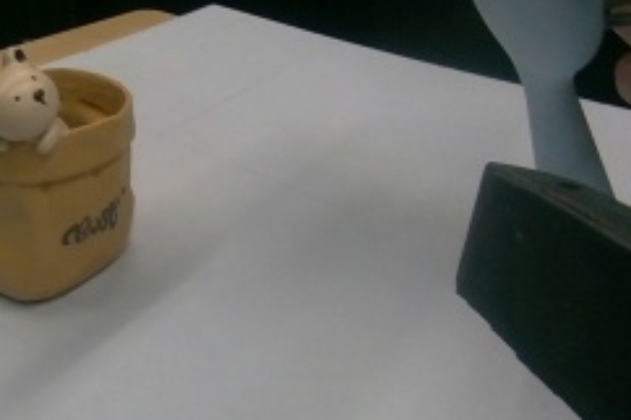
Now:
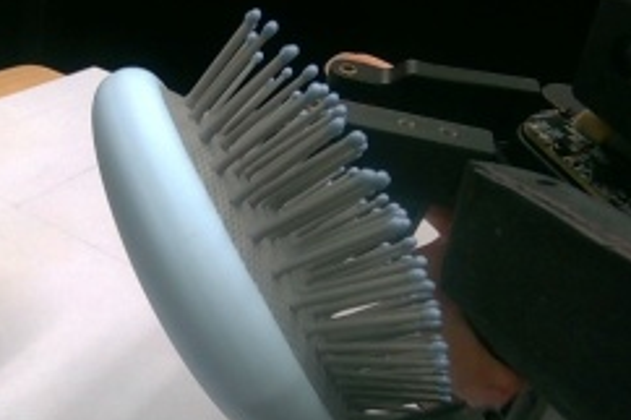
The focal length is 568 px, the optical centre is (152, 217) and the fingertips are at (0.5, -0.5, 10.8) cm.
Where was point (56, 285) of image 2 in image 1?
[220, 208]
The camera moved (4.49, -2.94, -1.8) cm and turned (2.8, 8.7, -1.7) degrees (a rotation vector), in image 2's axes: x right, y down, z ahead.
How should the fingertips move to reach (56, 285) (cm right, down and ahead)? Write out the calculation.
In image 1: (220, 208)
Lens distortion: small
Corrected for the turn = (220, 208) rotated by (-2.8, -8.7, 1.7) degrees = (133, 237)
Shift in x = 133 − 56 = 77 px
Pixels from centre = 133 − 152 = -19 px
Depth = (focal length × move right − pixels from centre × move ahead) / shift = (568 × 4.49 − (-19) × (-1.8)) / 77 = (2550.32 − 34.2) / 77 = 2516.12 / 77 = 32.7 cm
Right of the camera = (x − centre x) × depth / focal length = (56 − 152) × 32.7 / 568 = -5.5 cm
Down from the camera = (y − centre y) × depth / focal length = (285 − 217) × 32.7 / 568 = 3.9 cm
Offset = (right, down, depth) − fingertips = (-5.5, 3.9, 32.7) − (0.5, -0.5, 10.8) = (-6.0, 4.4, 21.9) cm
Between the fingers? no
